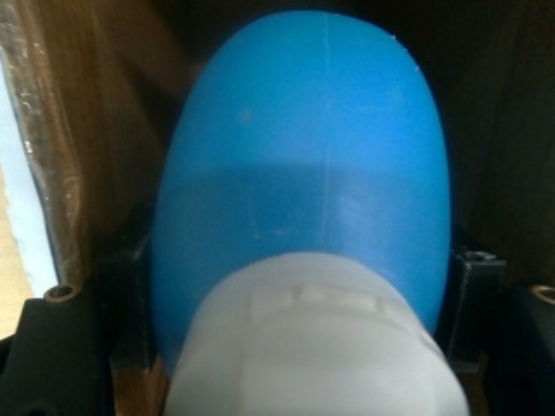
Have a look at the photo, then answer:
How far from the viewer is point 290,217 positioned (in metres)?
0.066

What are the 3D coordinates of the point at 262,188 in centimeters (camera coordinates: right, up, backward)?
(-0.3, 0.4, -6.6)

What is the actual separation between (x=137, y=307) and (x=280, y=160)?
0.040 m

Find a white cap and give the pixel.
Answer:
(318, 345)

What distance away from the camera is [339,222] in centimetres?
6.6

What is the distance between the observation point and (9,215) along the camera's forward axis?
235 millimetres

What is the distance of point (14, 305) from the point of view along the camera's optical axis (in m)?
0.278

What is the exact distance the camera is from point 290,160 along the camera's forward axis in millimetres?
66

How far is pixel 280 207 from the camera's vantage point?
0.216ft

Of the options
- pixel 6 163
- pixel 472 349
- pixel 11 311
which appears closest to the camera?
pixel 472 349

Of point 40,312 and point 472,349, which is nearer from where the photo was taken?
point 40,312

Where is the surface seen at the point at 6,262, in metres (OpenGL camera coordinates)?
(-0.205, -0.041, -0.265)

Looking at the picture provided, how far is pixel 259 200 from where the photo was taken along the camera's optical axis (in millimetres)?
66

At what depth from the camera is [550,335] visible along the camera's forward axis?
0.209 feet

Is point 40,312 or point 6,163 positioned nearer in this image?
point 40,312

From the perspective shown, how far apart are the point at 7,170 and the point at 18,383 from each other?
0.742 feet

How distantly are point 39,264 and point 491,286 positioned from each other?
0.877 ft

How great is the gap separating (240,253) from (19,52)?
45 mm

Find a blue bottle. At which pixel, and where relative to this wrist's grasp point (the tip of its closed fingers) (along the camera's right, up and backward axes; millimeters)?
(309, 174), offset (6, 13, 48)
